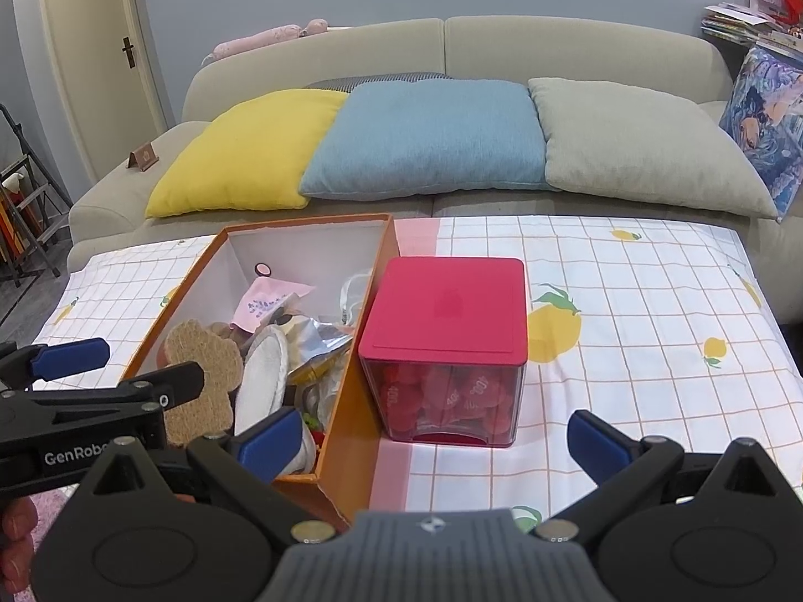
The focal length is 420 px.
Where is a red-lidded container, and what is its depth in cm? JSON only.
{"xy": [443, 346], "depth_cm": 28.6}
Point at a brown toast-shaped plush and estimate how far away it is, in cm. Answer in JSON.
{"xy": [188, 341], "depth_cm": 30.2}
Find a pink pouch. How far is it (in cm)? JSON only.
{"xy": [265, 294], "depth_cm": 43.5}
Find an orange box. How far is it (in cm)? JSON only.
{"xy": [314, 251], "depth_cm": 46.4}
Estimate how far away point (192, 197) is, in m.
0.696
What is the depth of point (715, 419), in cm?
33.6
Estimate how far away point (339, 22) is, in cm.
117.8
